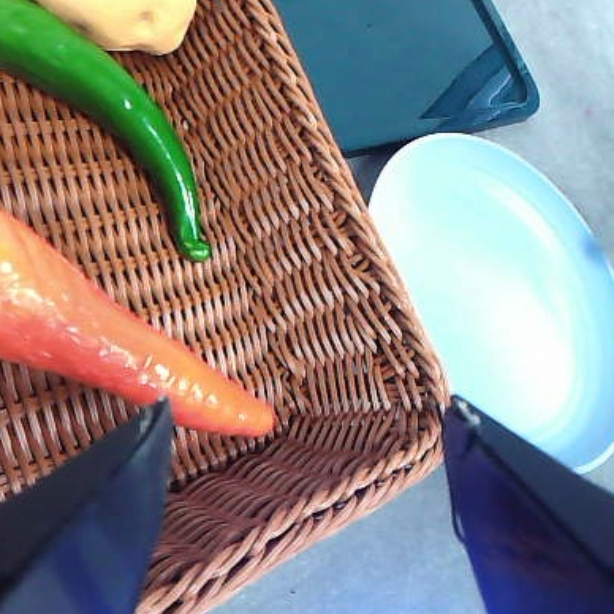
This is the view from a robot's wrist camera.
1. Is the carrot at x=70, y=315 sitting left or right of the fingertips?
Left
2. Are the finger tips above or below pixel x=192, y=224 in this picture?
Below
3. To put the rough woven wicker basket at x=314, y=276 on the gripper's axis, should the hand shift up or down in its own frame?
Down
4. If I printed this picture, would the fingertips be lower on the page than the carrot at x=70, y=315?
Yes
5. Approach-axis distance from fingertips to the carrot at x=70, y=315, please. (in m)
0.092 m
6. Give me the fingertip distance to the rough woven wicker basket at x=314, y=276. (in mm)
177 mm
